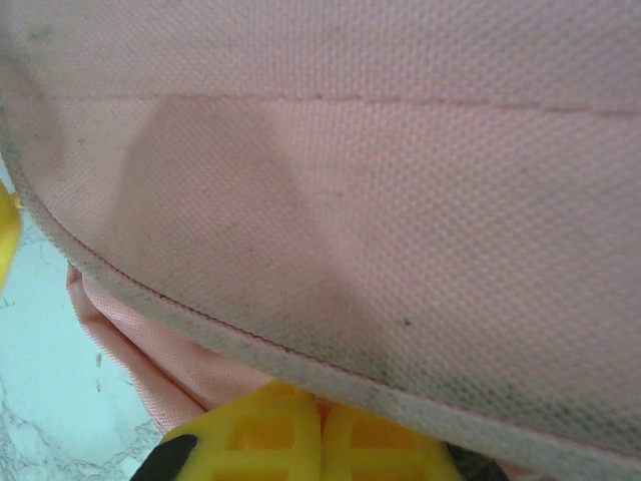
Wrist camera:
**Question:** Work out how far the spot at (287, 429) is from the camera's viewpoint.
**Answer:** roughly 69 millimetres

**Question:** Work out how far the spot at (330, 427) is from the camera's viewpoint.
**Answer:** roughly 67 millimetres

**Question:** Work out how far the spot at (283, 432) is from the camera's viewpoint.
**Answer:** roughly 69 millimetres

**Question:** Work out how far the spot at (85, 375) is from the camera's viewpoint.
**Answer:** roughly 225 millimetres

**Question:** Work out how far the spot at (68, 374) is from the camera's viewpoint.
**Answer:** roughly 230 millimetres

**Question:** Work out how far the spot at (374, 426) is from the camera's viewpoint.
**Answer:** roughly 70 millimetres

